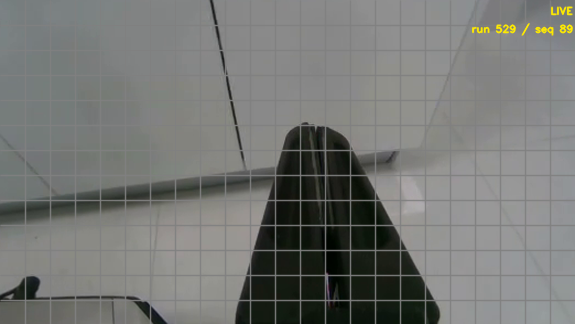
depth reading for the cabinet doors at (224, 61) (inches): 20.1
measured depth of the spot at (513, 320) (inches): 25.2
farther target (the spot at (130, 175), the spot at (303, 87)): spot at (130, 175)
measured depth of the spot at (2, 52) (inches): 17.7
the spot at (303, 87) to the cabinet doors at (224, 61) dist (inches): 5.2
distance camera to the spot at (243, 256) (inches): 28.6
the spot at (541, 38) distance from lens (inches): 43.4
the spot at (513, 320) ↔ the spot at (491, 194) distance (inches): 10.3
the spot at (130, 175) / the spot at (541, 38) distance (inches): 49.7
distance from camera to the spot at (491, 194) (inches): 30.9
